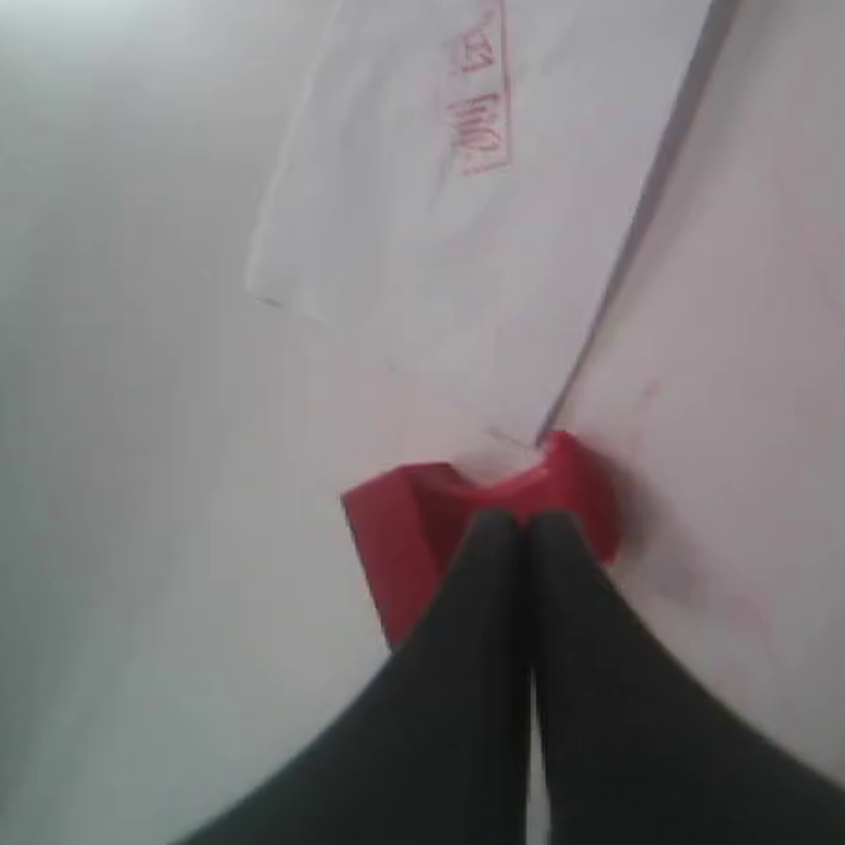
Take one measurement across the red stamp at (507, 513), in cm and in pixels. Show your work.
Physical span ≈ 5.5 cm
Edge pixels: (363, 569), (611, 473)
Apparent span = sqrt((611 - 363)^2 + (569 - 473)^2) = 266 px
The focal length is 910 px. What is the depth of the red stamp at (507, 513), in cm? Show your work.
Depth = focal length * physical span / apparent span = 910 * 5.5 / 266 = 18.8 cm
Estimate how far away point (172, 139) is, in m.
0.27
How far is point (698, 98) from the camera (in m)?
0.19
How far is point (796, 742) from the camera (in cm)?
17.3
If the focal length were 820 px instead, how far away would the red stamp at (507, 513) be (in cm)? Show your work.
Depth = focal length * physical span / apparent span = 820 * 5.5 / 266 = 17.0 cm
